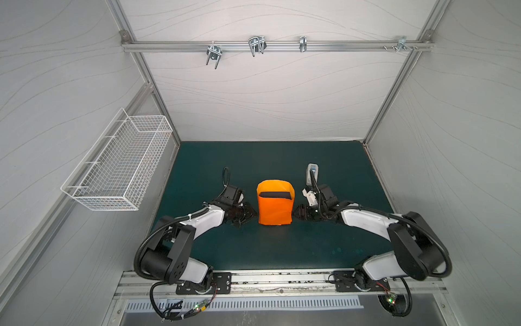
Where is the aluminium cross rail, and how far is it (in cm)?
(416, 45), 80.8 cm
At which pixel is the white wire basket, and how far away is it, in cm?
(118, 171), 70.3 cm
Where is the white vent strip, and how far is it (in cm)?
(335, 303), 71.7 cm
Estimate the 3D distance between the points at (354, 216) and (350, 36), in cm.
72.2
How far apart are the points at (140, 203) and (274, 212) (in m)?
0.489
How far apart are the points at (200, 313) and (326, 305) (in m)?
0.448
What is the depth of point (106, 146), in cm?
67.0
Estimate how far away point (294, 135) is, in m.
1.240
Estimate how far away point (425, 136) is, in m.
0.830
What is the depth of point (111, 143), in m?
0.692
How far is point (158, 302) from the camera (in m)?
0.716
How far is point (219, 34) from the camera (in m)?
0.811
